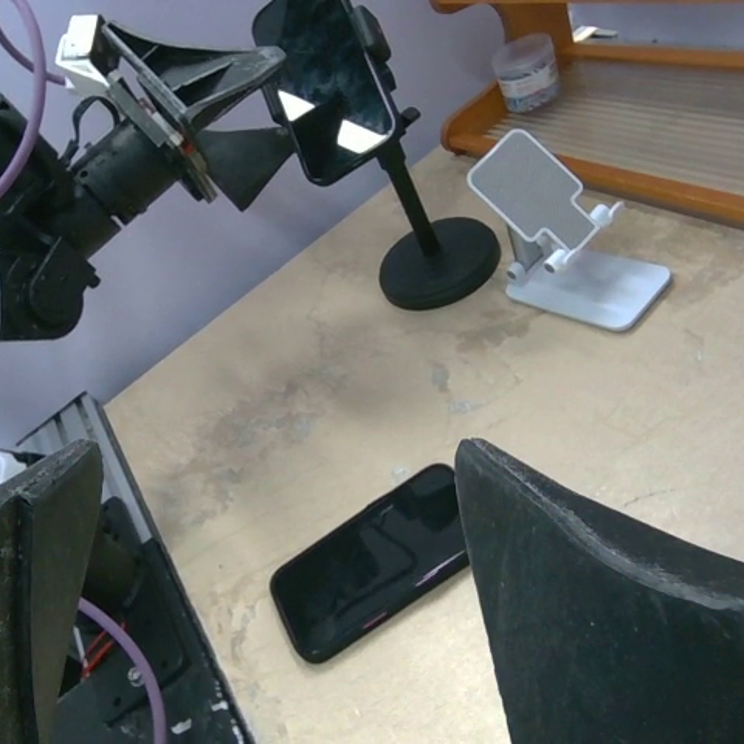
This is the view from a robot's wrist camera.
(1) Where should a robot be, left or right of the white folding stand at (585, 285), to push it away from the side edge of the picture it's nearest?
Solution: right
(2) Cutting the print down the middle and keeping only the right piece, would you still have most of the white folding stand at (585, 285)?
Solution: yes
